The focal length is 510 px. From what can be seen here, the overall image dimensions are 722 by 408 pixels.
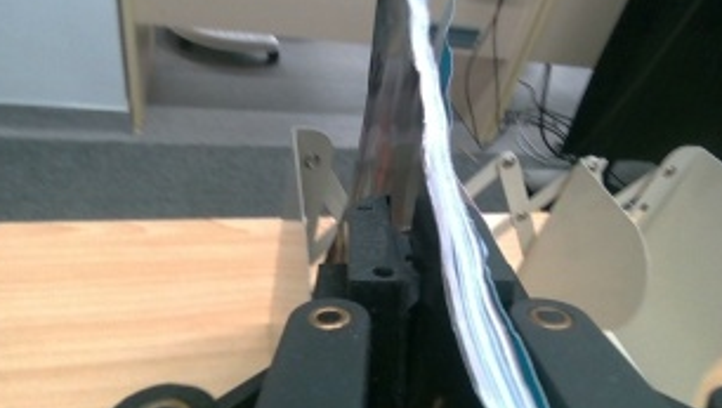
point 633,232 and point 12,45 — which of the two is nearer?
point 633,232

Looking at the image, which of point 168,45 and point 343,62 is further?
point 343,62

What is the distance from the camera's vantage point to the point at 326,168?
0.292 metres

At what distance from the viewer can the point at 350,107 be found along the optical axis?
1.890 metres

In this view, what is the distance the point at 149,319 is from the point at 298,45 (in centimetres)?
197.8

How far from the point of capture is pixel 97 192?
4.335 ft

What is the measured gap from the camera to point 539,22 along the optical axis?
63.41 inches

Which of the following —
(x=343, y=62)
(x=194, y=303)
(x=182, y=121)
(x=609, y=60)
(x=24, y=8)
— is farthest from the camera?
(x=343, y=62)

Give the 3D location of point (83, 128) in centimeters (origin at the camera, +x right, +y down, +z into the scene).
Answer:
(-81.4, -22.2, 148.6)

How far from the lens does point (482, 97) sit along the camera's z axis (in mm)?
1816

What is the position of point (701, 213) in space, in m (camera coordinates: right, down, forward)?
(0.245, 0.007, 0.369)

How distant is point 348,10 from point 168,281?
1232 millimetres

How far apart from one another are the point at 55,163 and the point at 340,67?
115.1 centimetres

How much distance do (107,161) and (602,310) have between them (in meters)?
1.394

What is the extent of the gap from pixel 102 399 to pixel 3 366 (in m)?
0.066

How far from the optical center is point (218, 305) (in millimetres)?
383

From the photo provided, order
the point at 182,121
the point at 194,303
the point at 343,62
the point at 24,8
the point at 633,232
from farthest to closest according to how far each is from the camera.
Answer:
the point at 343,62 → the point at 182,121 → the point at 24,8 → the point at 194,303 → the point at 633,232

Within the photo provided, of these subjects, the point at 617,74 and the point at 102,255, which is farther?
the point at 617,74

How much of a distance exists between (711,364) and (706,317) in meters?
0.033

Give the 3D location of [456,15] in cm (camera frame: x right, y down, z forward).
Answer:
(28.5, -56.6, 154.0)

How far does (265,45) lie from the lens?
195.1 centimetres

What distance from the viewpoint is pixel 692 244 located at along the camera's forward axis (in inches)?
14.79

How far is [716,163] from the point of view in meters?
0.360
